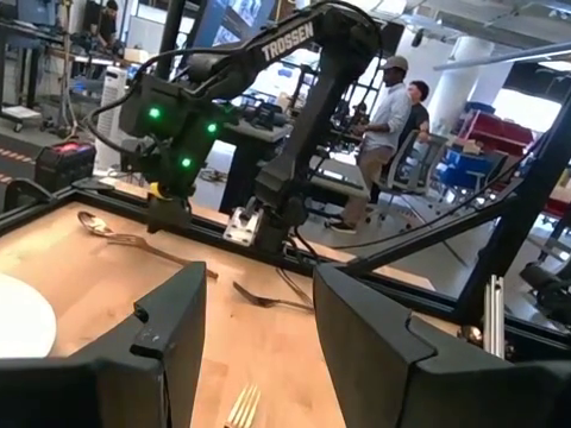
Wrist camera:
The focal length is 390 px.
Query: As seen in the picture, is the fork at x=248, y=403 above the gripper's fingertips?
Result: no
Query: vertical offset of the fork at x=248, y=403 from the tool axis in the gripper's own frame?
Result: down 244 mm
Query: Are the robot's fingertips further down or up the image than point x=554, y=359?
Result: up
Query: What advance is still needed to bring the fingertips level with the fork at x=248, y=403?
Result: 195 mm
